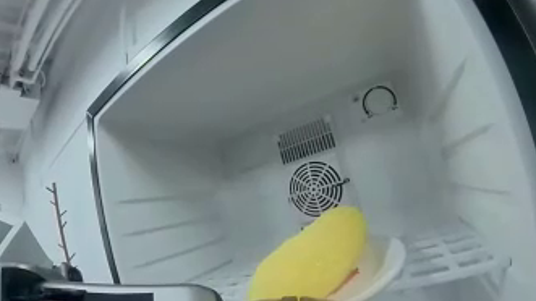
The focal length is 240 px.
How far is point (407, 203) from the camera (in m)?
0.312
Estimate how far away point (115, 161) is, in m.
0.259
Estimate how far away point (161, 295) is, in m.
0.120
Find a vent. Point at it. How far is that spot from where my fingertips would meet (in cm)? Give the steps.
Where the fingertips would meet: at (290, 293), depth: about 10.7 cm
Vent: at (313, 138), depth: about 35.8 cm
Forward = object depth - fingertip depth = 35.8 - 10.7 = 25.1 cm
Right of the fingertips: about 1.9 cm
Down from the fingertips: about -11.3 cm
Distance = sqrt(forward^2 + right^2 + down^2) = sqrt(25.1^2 + 1.9^2 + (-11.3)^2) = 27.6 cm
